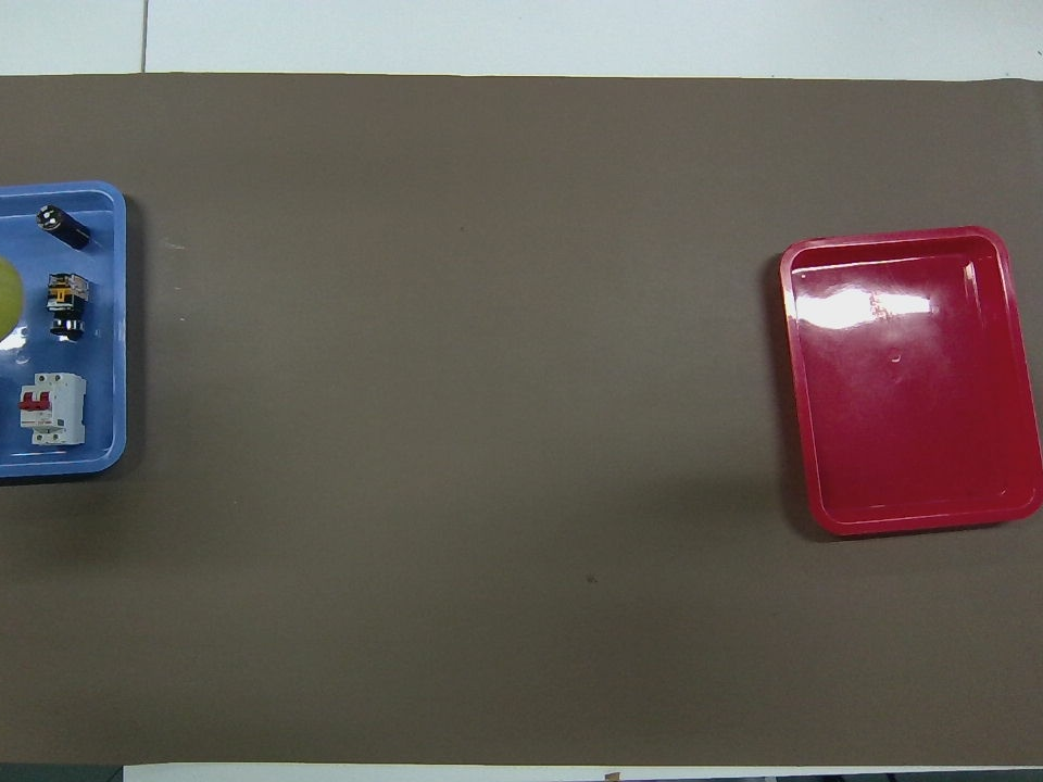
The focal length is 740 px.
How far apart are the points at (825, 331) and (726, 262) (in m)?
0.137
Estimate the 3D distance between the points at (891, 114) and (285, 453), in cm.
82.0
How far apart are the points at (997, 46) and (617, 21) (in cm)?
46.6
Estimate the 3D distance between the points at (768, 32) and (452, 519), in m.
0.704
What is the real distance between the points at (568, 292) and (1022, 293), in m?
0.525
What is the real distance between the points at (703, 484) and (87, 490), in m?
0.697
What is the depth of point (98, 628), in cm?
81.5
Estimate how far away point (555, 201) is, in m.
0.881
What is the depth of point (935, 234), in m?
0.850
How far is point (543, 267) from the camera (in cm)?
87.4
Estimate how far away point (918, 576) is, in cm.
83.6
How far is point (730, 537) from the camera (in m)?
0.840
